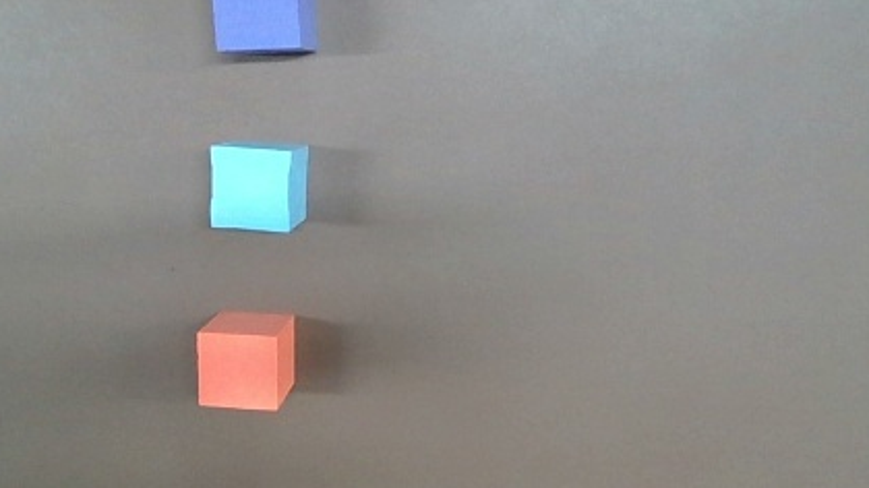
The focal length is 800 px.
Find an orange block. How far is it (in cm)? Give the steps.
Position in the image: (247, 348)
Endpoints: (243, 407), (246, 312)
Span in the image = √((246 − 243)² + (407 − 312)²) = 95 px
True span ≈ 7.7 cm
Distance from the camera = focal length × true span ÷ span in the image = 800 × 7.7 ÷ 95 = 64.8 cm
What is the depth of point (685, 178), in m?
0.61
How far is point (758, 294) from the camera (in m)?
0.63
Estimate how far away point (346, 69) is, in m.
0.61
